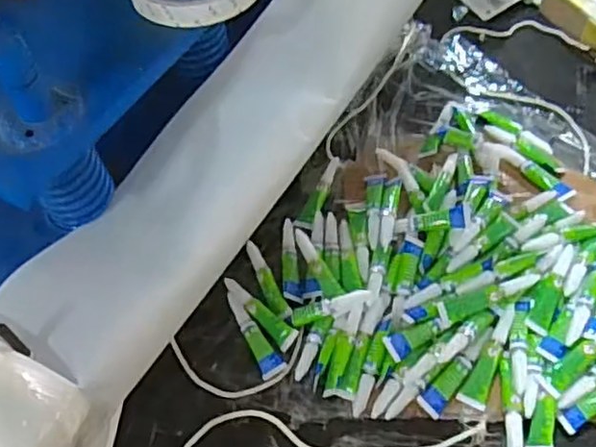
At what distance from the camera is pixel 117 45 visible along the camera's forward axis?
0.401 metres

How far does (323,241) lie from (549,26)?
372 mm

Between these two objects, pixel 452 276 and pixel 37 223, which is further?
pixel 452 276

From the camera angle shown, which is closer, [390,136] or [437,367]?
[437,367]

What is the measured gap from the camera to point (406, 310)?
1.709 feet

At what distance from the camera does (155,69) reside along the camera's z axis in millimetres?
401

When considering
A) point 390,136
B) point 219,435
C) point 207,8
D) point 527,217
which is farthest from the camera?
point 390,136

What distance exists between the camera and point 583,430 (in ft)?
1.567

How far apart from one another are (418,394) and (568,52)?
420 millimetres

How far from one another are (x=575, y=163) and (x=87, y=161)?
45.2cm

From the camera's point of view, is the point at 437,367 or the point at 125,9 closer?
the point at 125,9

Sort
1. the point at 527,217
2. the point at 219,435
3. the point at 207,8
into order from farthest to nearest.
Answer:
the point at 527,217 → the point at 219,435 → the point at 207,8

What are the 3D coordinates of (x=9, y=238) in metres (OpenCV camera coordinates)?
(-0.181, 0.010, 0.397)

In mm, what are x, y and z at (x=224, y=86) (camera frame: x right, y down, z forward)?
(-51, -94, 445)

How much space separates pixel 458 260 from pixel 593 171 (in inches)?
7.20

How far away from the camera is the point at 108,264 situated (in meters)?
0.375

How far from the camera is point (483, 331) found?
506 mm

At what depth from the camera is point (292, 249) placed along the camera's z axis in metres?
0.566

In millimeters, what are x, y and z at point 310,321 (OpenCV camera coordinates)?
(9, 79, 528)

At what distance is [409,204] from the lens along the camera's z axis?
582 millimetres

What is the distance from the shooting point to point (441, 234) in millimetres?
556

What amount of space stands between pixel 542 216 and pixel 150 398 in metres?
0.349

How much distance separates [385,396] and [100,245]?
241 mm
